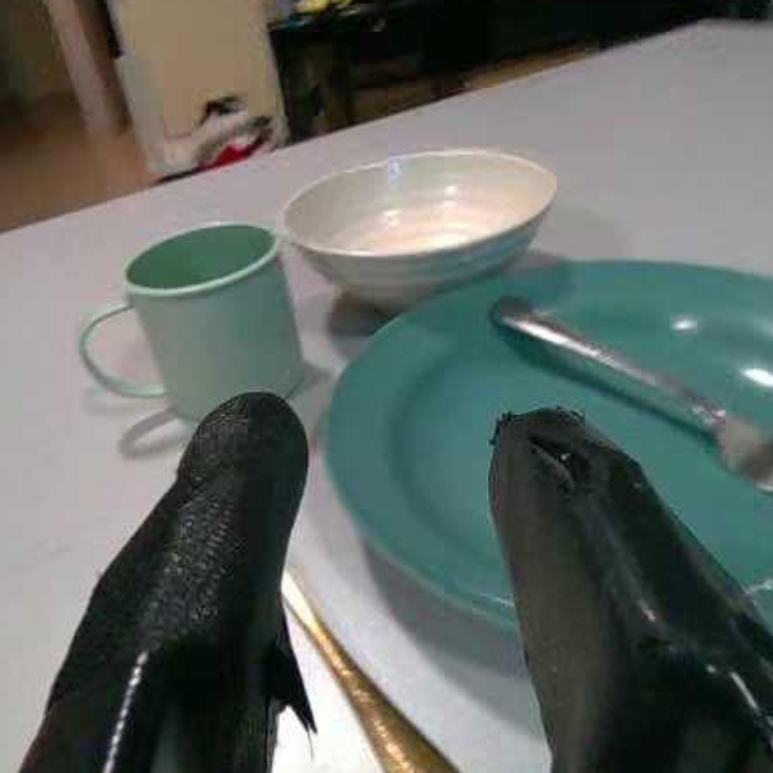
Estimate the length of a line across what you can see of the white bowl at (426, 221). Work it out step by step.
Real size: about 14.0 cm
Edge pixels: (309, 261), (554, 179)
Apparent size = sqrt((554 - 309)^2 + (261 - 179)^2) = 258 px
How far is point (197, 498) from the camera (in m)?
0.073
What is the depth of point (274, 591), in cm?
7.1
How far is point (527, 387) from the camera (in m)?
0.324
